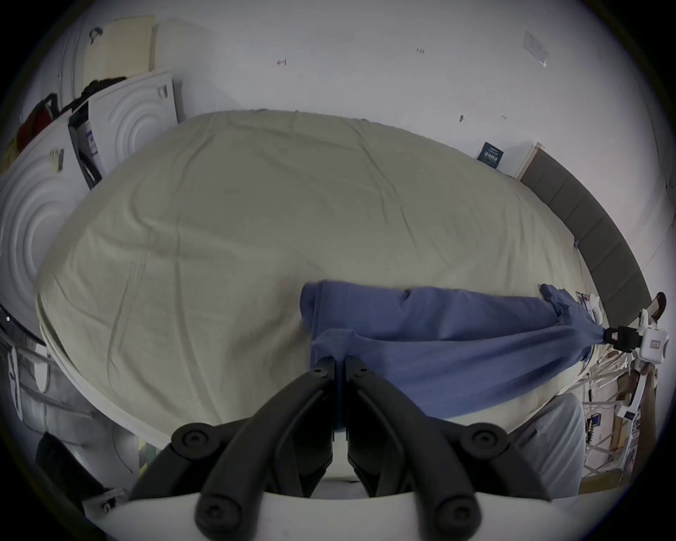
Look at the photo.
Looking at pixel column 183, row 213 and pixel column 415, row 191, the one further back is pixel column 415, row 191.
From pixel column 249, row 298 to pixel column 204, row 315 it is 0.05 metres.
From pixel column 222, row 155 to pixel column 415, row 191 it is 0.43 metres.
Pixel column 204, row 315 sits 0.17 metres from the camera.
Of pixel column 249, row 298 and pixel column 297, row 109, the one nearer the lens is pixel column 249, row 298.
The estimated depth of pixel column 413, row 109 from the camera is 0.77 metres.
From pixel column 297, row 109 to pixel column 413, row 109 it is 0.60 metres.
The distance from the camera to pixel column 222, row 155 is 0.35 metres.
